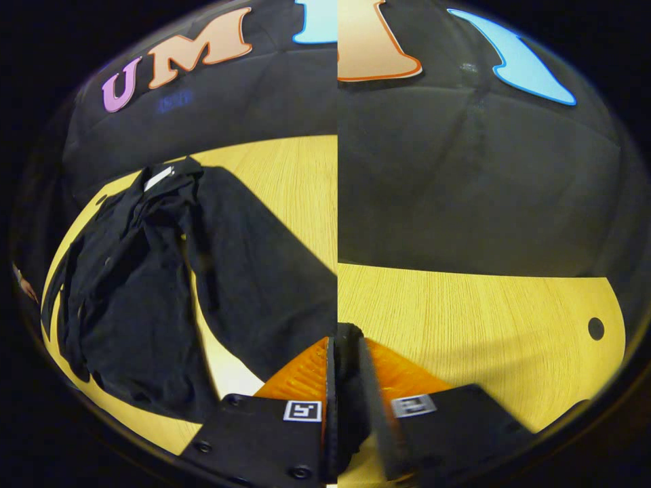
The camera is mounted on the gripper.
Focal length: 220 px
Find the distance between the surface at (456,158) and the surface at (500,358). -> Around 11.5 in
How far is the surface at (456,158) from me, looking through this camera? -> Around 10.1 in
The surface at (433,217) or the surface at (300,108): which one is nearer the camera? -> The surface at (433,217)
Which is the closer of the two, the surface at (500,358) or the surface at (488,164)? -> The surface at (500,358)
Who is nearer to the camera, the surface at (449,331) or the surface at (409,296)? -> The surface at (449,331)
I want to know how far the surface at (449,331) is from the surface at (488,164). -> Around 10.2 in
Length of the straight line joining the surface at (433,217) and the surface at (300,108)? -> Around 13.4 in
